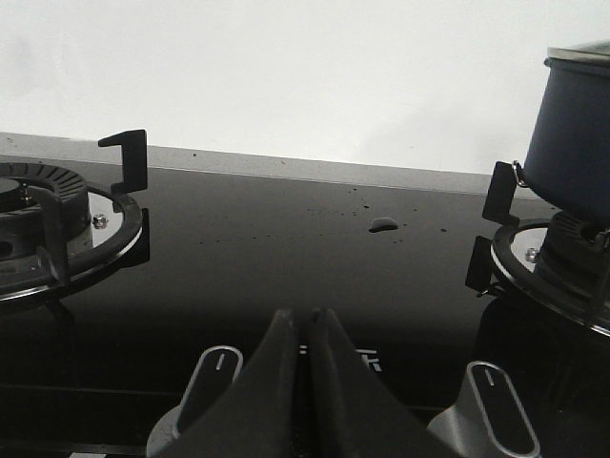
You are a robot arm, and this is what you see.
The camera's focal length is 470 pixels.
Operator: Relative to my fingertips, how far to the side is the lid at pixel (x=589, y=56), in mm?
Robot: Right by 158 mm.
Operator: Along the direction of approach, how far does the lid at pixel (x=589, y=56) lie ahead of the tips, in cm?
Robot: 17.3 cm.
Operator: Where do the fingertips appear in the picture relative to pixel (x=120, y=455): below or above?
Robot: Above.
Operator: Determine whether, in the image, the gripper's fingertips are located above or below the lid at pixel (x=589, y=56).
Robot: Below.
